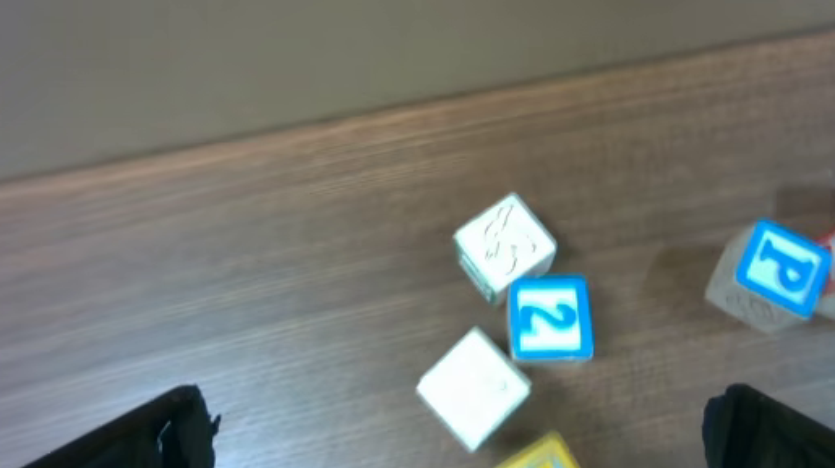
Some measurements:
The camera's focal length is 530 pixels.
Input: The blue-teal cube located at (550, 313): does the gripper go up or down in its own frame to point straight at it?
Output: down
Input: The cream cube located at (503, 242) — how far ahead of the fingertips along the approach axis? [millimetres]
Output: 119
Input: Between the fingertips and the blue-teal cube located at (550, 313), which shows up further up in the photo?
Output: the blue-teal cube located at (550, 313)
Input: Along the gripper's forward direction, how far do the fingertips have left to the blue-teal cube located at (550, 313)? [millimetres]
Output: 95
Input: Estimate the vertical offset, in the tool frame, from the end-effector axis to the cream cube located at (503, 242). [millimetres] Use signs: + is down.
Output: 27
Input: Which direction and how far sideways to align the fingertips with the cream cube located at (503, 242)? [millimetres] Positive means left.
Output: -16
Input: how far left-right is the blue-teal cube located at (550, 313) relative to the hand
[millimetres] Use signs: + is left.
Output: -33
